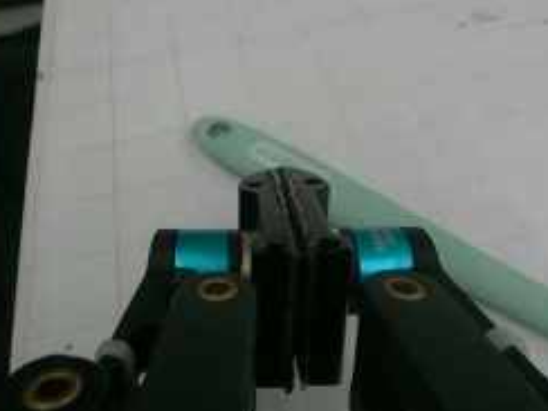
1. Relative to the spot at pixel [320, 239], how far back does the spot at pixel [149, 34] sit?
10.3 cm
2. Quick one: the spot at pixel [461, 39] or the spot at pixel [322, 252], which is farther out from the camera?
The spot at pixel [461, 39]
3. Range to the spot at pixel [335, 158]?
14.4 cm
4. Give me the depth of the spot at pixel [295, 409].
10.6 cm
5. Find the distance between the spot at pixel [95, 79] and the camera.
16.7 cm
